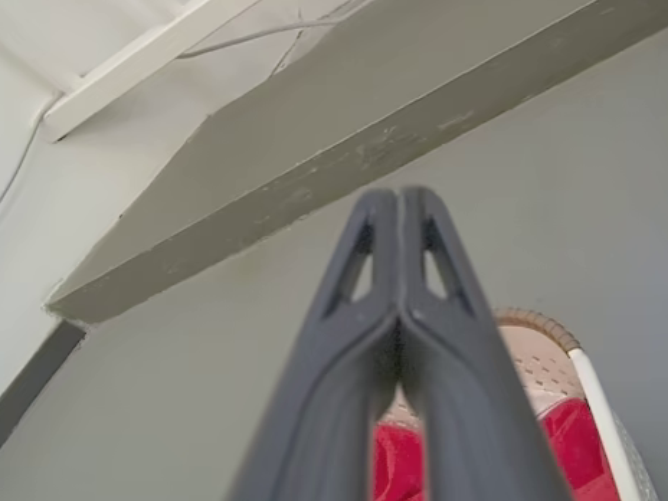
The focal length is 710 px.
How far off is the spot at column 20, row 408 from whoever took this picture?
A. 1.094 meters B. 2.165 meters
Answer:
A
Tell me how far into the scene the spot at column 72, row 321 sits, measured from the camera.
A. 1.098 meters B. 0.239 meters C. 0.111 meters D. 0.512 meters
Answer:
A
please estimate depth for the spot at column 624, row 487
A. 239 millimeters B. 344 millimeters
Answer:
B
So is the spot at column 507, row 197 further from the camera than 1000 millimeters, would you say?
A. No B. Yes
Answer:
A
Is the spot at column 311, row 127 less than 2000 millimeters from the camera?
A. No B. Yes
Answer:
B
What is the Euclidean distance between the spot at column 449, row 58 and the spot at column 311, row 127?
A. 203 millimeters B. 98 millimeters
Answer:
A
